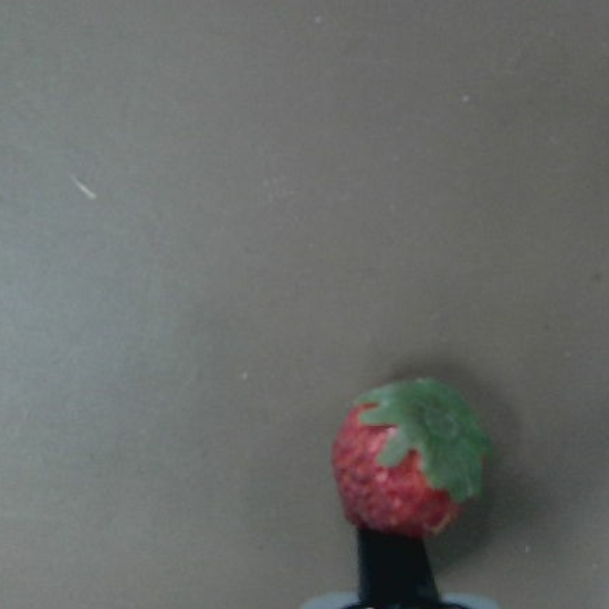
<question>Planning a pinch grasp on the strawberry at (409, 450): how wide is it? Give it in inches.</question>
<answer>1.2 in</answer>
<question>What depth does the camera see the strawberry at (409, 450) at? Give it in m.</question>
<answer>0.129 m</answer>
